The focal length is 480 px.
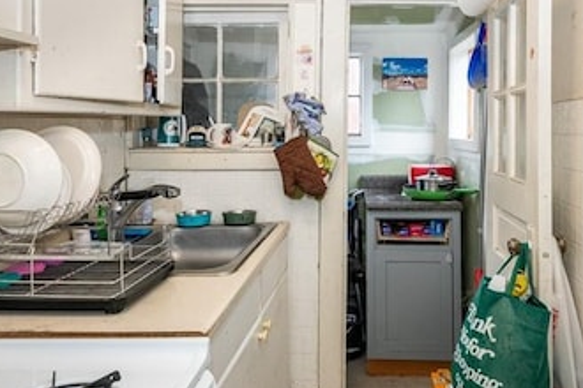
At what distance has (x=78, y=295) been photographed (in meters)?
1.21

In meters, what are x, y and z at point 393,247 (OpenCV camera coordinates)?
(0.58, 0.29, 2.70)

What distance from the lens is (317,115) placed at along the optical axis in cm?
202

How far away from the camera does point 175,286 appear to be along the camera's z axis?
134 cm

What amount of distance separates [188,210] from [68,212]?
2.79 feet

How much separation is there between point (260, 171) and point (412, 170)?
1380 mm

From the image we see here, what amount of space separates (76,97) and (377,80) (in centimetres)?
263

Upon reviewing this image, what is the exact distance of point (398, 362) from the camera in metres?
2.73

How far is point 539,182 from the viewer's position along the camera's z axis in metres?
1.29

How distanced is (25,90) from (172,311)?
0.61 metres

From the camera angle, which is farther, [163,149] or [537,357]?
[163,149]

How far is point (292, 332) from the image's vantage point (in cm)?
221

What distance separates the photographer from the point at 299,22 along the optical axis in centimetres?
203

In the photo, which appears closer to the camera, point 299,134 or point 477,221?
point 299,134

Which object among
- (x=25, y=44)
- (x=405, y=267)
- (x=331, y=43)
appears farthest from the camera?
(x=405, y=267)

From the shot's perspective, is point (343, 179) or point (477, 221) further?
point (477, 221)

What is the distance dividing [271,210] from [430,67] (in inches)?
80.1

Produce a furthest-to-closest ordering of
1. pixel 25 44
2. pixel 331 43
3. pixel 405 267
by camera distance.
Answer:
pixel 405 267 > pixel 331 43 > pixel 25 44

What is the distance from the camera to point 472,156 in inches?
117

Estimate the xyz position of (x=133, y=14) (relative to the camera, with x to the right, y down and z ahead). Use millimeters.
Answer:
(-509, -596, 1606)

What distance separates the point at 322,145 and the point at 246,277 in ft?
2.58

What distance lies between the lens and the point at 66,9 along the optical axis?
127 cm

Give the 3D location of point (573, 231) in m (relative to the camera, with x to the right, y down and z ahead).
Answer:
(0.91, 0.12, 1.46)
